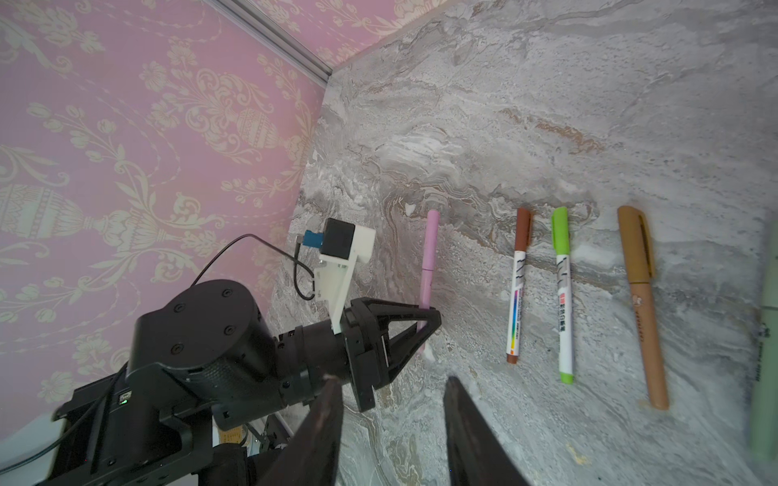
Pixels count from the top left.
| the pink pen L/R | right |
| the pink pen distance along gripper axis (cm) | 21.2 |
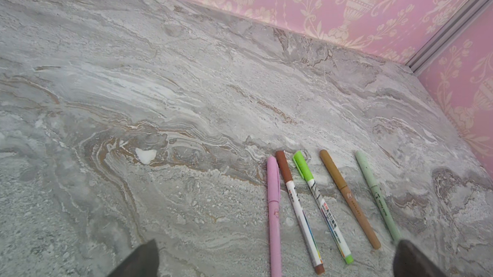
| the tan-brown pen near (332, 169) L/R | right |
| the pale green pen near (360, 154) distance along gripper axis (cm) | 30.5 |
